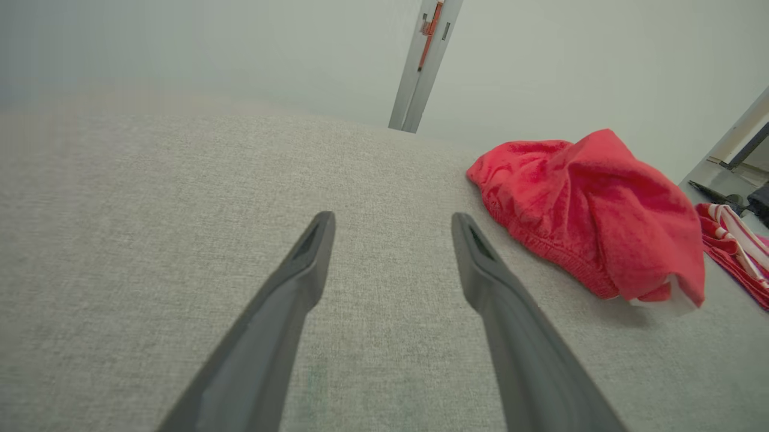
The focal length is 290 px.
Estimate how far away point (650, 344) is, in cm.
22.0
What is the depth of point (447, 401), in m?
0.156
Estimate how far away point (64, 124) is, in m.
0.255
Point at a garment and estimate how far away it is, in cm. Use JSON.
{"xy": [583, 203], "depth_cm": 23.3}
